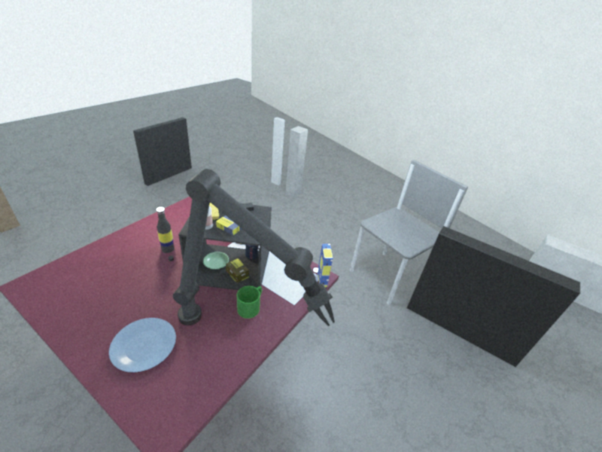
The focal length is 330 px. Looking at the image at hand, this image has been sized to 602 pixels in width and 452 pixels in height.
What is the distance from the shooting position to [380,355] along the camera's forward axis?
2.002m

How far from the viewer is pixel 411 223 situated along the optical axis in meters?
2.352

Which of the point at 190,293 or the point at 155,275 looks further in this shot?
the point at 155,275

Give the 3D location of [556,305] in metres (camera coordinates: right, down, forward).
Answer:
(1.323, 0.411, 1.717)

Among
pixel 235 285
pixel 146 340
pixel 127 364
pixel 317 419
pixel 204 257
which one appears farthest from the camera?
pixel 317 419

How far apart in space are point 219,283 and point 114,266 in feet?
1.578

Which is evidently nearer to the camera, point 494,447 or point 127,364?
point 127,364

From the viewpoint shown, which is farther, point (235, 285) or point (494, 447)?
point (494, 447)

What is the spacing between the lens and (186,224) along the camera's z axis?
4.344ft

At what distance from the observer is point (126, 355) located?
1.144 meters

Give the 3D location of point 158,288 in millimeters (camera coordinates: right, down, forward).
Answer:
(-602, 262, 1400)

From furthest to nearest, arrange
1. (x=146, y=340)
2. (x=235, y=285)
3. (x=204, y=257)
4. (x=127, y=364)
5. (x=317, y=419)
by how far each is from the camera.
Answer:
(x=317, y=419) > (x=204, y=257) > (x=235, y=285) > (x=146, y=340) > (x=127, y=364)

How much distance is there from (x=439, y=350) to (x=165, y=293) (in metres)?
1.659

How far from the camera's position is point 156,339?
47.44 inches

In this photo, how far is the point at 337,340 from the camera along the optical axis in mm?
2062

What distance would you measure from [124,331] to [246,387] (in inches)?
32.42

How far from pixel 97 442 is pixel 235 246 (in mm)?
1078

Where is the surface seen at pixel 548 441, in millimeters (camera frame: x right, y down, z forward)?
(1265, 1103, 1697)

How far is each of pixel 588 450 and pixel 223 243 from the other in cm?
212.1

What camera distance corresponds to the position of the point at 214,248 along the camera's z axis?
162.0 centimetres

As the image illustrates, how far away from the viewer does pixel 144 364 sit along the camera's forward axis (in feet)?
3.675

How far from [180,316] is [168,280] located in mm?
243

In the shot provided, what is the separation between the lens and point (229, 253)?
1.600 metres
